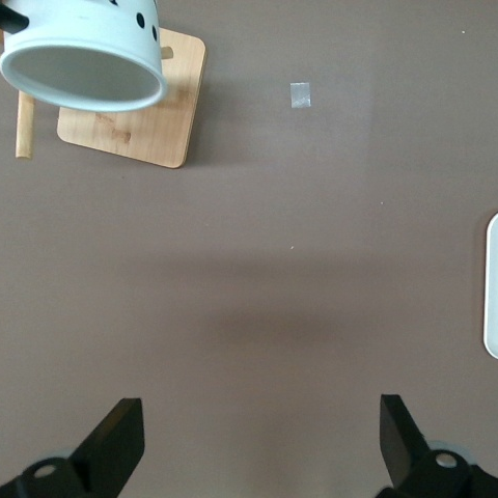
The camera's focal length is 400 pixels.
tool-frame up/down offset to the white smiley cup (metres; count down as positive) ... -0.180
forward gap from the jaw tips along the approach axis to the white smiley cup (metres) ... 0.108
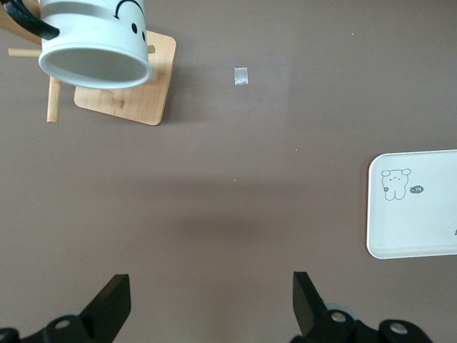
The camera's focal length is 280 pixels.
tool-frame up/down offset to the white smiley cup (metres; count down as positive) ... -0.159
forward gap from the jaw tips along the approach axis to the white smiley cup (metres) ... 0.068
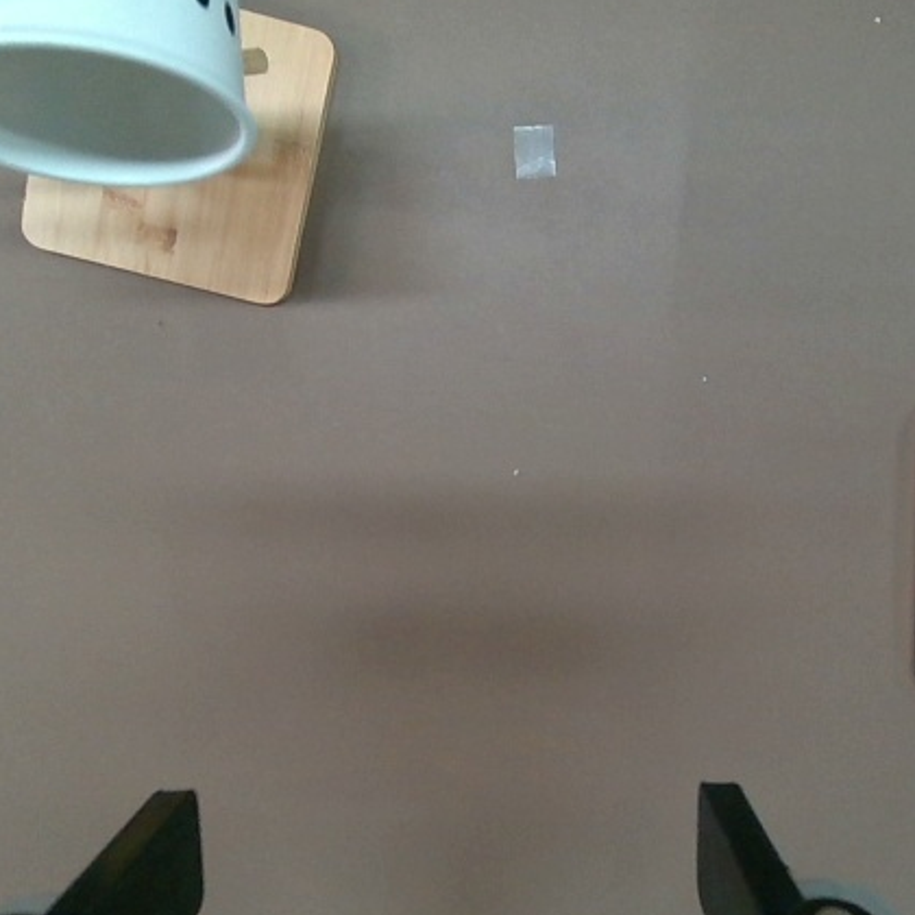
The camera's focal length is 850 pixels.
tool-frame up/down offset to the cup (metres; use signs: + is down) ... -0.173
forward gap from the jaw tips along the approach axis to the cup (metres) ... 0.072
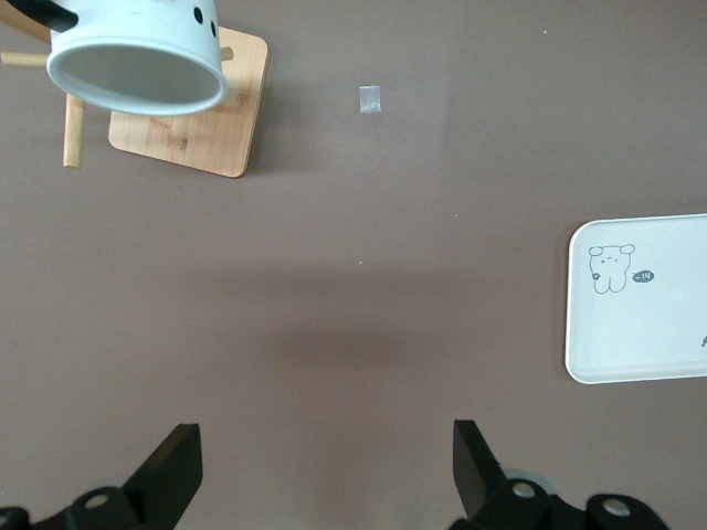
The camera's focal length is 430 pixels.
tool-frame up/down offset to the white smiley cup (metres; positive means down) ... -0.183
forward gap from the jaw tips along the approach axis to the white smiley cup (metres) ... 0.109
